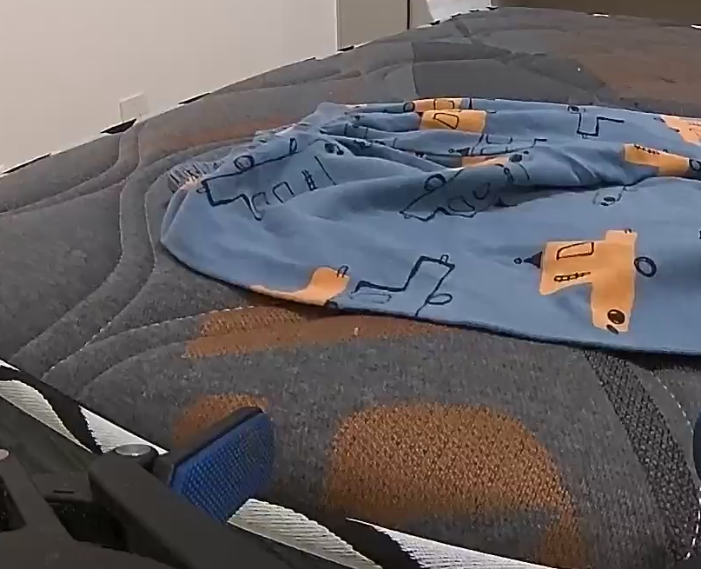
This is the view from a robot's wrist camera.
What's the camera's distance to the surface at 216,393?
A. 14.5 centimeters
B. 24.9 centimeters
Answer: B. 24.9 centimeters
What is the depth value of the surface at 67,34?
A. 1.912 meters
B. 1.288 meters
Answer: B. 1.288 meters
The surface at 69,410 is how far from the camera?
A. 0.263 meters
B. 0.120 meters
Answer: A. 0.263 meters
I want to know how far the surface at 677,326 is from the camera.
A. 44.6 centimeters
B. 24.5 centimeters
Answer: B. 24.5 centimeters
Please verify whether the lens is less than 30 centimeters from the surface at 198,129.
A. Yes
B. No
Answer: B. No
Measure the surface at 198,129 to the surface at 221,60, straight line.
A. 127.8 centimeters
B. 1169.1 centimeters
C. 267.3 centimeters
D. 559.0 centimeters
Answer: A. 127.8 centimeters
